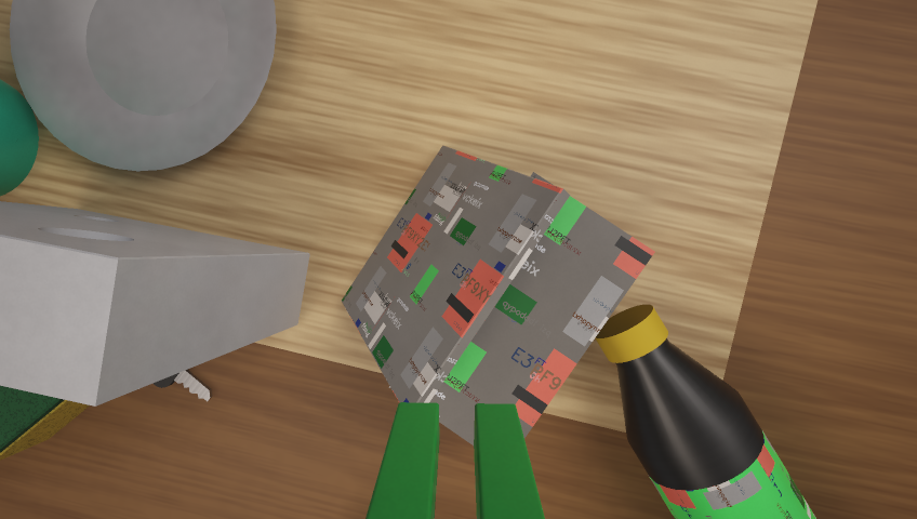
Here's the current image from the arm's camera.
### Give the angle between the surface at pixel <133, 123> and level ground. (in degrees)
29

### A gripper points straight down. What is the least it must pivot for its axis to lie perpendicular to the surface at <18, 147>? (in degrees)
77

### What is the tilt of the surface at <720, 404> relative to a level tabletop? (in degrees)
39

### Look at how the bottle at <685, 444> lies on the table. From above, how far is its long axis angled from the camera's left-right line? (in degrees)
59

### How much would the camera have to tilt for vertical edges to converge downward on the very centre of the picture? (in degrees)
4

